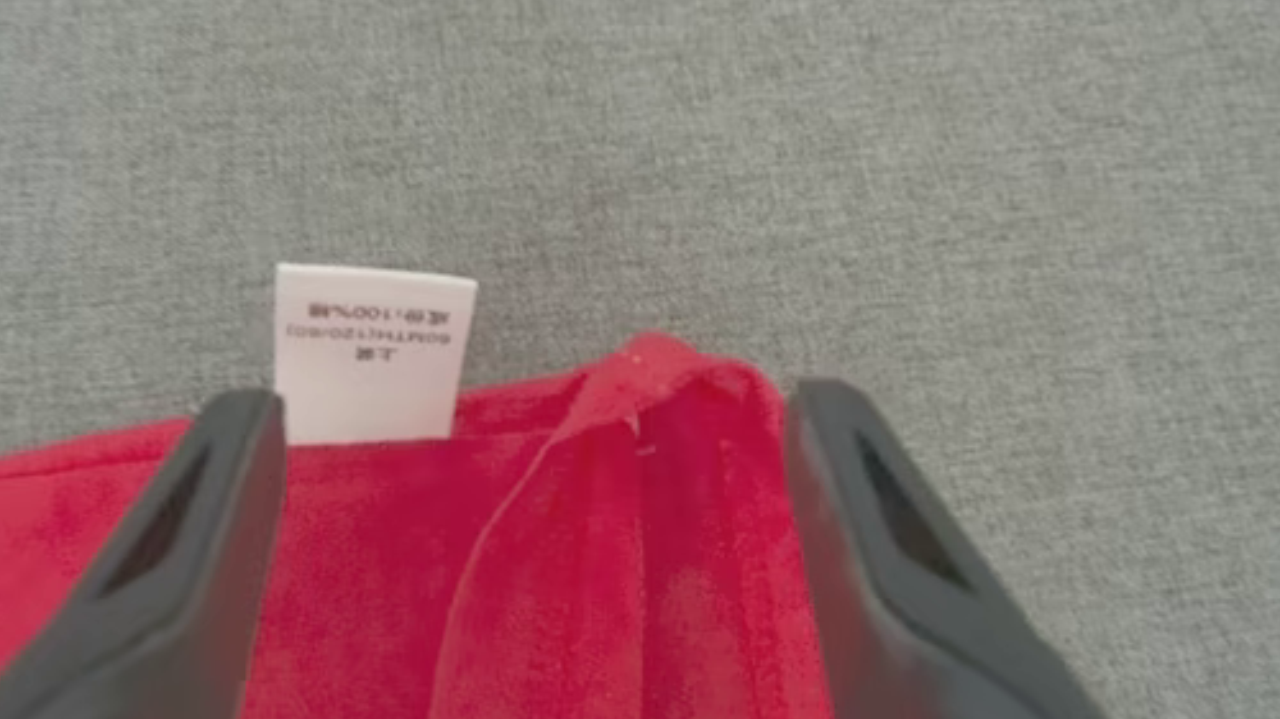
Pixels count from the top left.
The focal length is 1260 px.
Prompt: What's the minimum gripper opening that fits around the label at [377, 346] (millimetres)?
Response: ~26mm

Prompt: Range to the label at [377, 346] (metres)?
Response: ~0.172m

